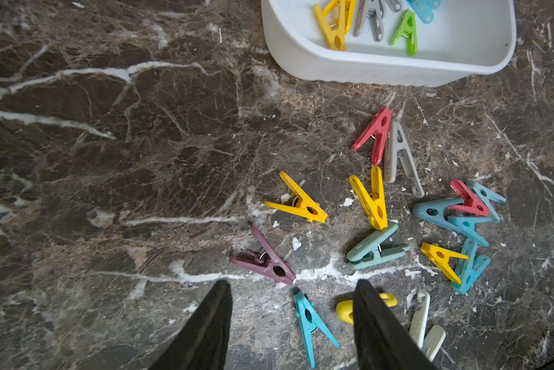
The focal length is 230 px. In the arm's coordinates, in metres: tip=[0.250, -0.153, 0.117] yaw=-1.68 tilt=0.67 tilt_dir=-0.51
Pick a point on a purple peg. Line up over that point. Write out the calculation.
Purple peg: pixel (266, 261)
Going straight down, the gripper lands at: (253, 243)
Offset right in the image ≈ 0.010 m
Offset up in the image ≈ -0.012 m
Image right, in the arm's axes = (cos(yaw), sin(yaw)) = (cos(-1.68), sin(-1.68)) = (-0.109, -0.994)
Image up, in the arm's axes = (-sin(yaw), cos(yaw)) = (0.994, -0.109)
Move = offset right × image right + offset up × image up = 0.010 × (-0.109, -0.994) + (-0.012) × (0.994, -0.109) = (-0.013, -0.009) m
Goal = tip + move = (0.250, -0.153) + (-0.013, -0.009) = (0.237, -0.162) m
Distance to move = √((-0.013)² + (-0.009)²) = 0.016 m
Lined up to begin with (within 0.02 m)? 0.016 < 0.02, so yes
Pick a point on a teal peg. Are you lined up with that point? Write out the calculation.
Teal peg: pixel (312, 321)
Going straight down, the gripper lands at: (253, 243)
Offset right in the image ≈ 0.050 m
Offset up in the image ≈ -0.059 m
Image right, in the arm's axes = (cos(yaw), sin(yaw)) = (cos(-1.68), sin(-1.68)) = (-0.109, -0.994)
Image up, in the arm's axes = (-sin(yaw), cos(yaw)) = (0.994, -0.109)
Move = offset right × image right + offset up × image up = 0.050 × (-0.109, -0.994) + (-0.059) × (0.994, -0.109) = (-0.064, -0.043) m
Goal = tip + move = (0.250, -0.153) + (-0.064, -0.043) = (0.186, -0.196) m
Distance to move = √((-0.064)² + (-0.043)²) = 0.077 m
Lined up (within 0.02 m)? 0.077 ≥ 0.02, so no
